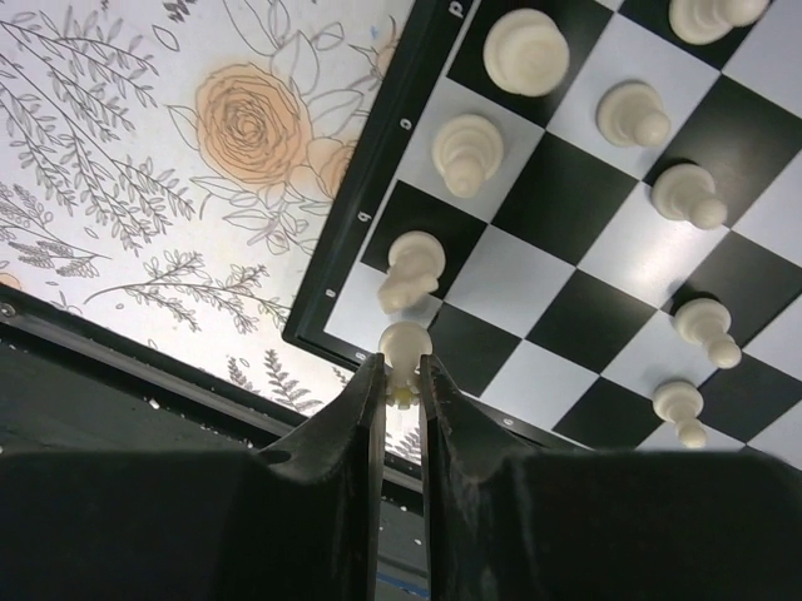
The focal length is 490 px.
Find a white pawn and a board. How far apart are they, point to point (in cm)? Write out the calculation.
White pawn: at (703, 319), depth: about 15.1 cm
Board: at (567, 278), depth: about 15.9 cm
Difference across the image: about 4.2 cm
Depth difference = 15.9 - 15.1 = 0.8 cm
Straight-line distance = sqrt(difference across the image^2 + depth difference^2) = sqrt(4.2^2 + 0.8^2) = 4.3 cm
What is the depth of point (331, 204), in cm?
15.8
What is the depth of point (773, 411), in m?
0.17
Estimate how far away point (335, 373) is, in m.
0.21
